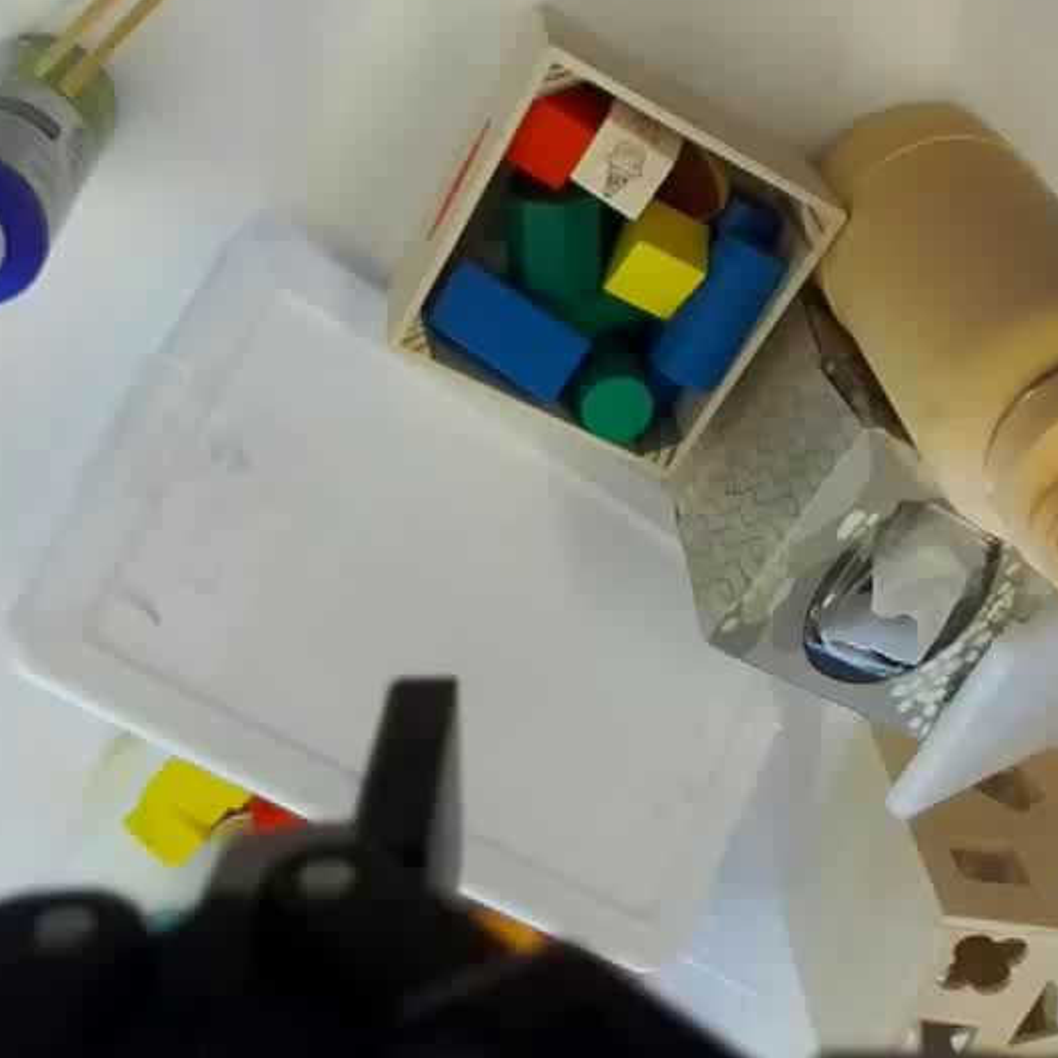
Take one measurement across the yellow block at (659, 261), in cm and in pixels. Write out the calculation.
Actual size ≈ 4.1 cm
Edge pixels: (636, 308), (684, 213)
Apparent size = sqrt((684 - 636)^2 + (308 - 213)^2) = 106 px
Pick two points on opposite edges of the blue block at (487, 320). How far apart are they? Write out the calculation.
Actual size ≈ 6.2 cm
Edge pixels: (440, 289), (573, 376)
Apparent size = sqrt((573 - 440)^2 + (376 - 289)^2) = 159 px
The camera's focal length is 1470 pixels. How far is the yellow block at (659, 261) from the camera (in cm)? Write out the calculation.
Distance = focal length * actual size / apparent size = 1470 * 4.1 / 106 = 56.9 cm
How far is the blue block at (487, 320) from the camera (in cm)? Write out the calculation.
Distance = focal length * actual size / apparent size = 1470 * 6.2 / 159 = 57.3 cm
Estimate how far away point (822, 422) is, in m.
0.556
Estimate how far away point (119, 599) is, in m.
0.564
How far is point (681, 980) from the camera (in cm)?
86.9
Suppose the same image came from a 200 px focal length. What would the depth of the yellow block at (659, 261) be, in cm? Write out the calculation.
Distance = focal length * actual size / apparent size = 200 * 4.1 / 106 = 7.7 cm
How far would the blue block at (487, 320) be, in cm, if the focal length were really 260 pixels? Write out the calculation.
Distance = focal length * actual size / apparent size = 260 * 6.2 / 159 = 10.1 cm
